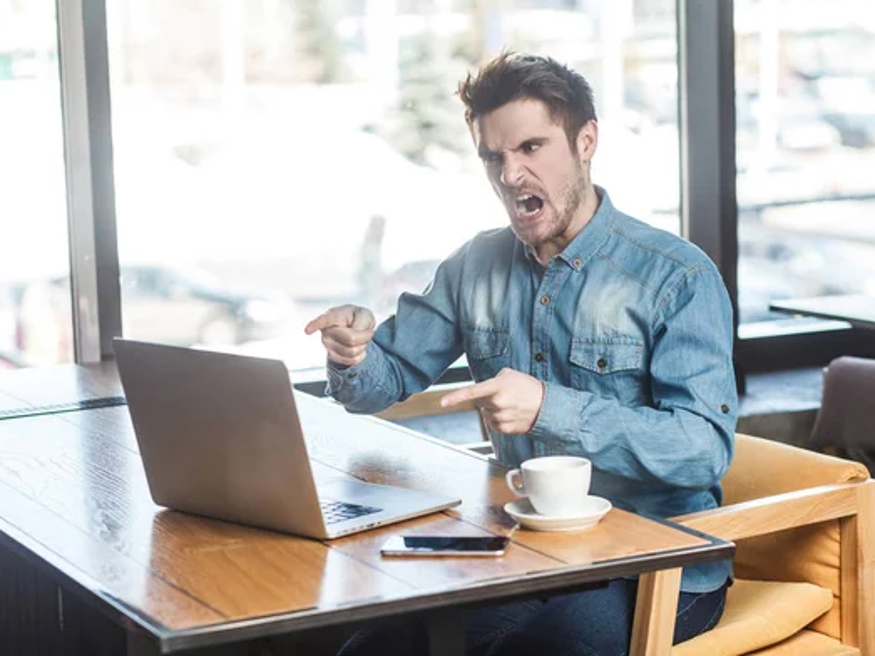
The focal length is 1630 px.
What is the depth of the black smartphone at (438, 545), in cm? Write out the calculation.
Opposite edges: (382, 546), (508, 545)
Actual size across the line of sight ≈ 14.4 cm
Apparent size = √((508 - 382)² + (546 - 545)²) = 126 px
Depth = focal length × actual size / apparent size = 1630 × 14.4 / 126 = 186.3 cm
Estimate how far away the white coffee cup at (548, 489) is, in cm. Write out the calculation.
Opposite edges: (506, 481), (590, 481)
Actual size across the line of sight ≈ 10.1 cm
Apparent size = 590 - 506 = 84 px
Depth = focal length × actual size / apparent size = 1630 × 10.1 / 84 = 196.0 cm
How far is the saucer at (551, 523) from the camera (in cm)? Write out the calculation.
Opposite edges: (504, 511), (612, 507)
Actual size across the line of sight ≈ 12.9 cm
Apparent size = √((612 - 504)² + (511 - 507)²) = 108 px
Depth = focal length × actual size / apparent size = 1630 × 12.9 / 108 = 194.7 cm
